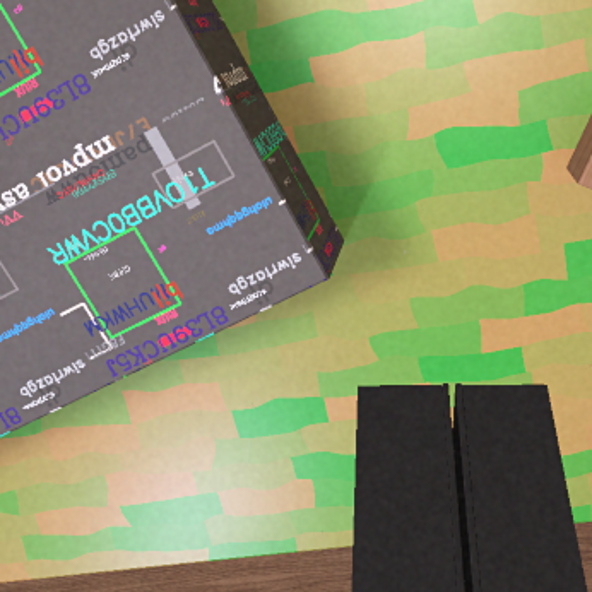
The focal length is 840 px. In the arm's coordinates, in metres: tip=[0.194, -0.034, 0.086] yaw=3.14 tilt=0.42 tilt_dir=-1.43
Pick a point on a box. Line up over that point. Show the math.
Box: pixel (45, 202)
Going straight down, the gripper lands at: (446, 183)
Error right in the picture ≈ -0.136 m
Error up in the picture ≈ 0.004 m
Picture right, in the arm's axes = (cos(yaw), sin(yaw)) = (cos(3.14), sin(3.14)) = (-1.000, 0.002)
Picture up, in the arm's axes = (-sin(yaw), cos(yaw)) = (-0.002, -1.000)
Move = error right × picture right + error up × picture up = -0.136 × (-1.000, 0.002) + 0.004 × (-0.002, -1.000) = (0.136, -0.004) m
New position = tip + move = (0.194, -0.034) + (0.136, -0.004) = (0.330, -0.038) m
Length of the move = √(0.136² + (-0.004)²) = 0.136 m
Already lined up (within 0.02 m)? 0.136 ≥ 0.02, so no
